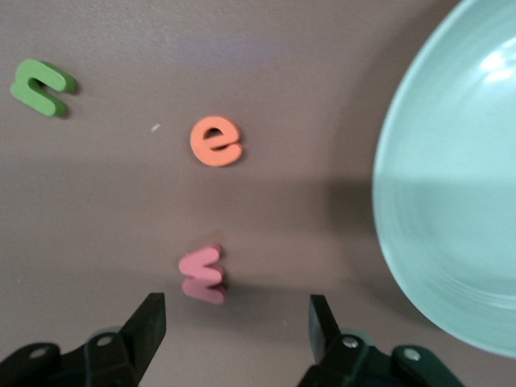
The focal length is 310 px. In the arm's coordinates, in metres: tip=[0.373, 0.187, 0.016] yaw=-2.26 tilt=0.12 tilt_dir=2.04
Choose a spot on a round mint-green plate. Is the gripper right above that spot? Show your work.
Round mint-green plate: at (445, 175)
Where the gripper would land: (243, 284)
Error right in the image ≈ 0.107 m
Error up in the image ≈ 0.067 m
Image right, in the arm's axes = (cos(yaw), sin(yaw)) = (cos(-2.26), sin(-2.26)) = (-0.636, -0.772)
Image up, in the arm's axes = (-sin(yaw), cos(yaw)) = (0.772, -0.636)
Move = error right × image right + error up × image up = 0.107 × (-0.636, -0.772) + 0.067 × (0.772, -0.636) = (-0.016, -0.125) m
Goal = tip + move = (0.373, 0.187) + (-0.016, -0.125) = (0.357, 0.062) m
Length of the move = √((-0.016)² + (-0.125)²) = 0.126 m
Lined up (within 0.02 m)? 0.126 ≥ 0.02, so no
